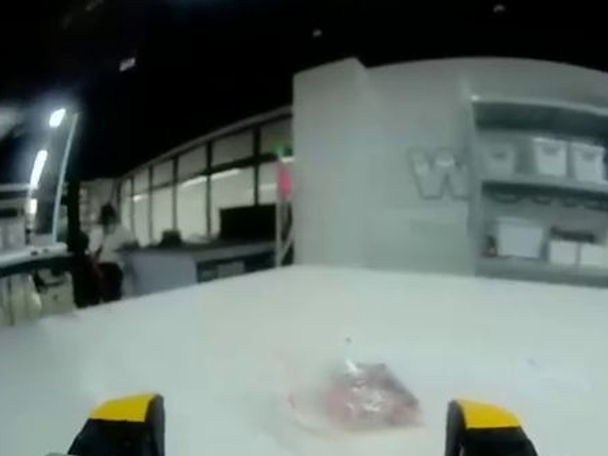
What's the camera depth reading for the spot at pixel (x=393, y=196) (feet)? 8.3 feet.
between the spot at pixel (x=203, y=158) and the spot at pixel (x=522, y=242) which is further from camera The spot at pixel (x=203, y=158).
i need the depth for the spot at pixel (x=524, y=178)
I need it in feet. 4.8 feet.
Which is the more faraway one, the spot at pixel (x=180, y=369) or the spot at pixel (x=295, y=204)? The spot at pixel (x=295, y=204).
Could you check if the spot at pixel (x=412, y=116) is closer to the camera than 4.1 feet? Nope.
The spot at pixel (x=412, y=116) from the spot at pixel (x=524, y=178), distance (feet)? 4.2 feet.
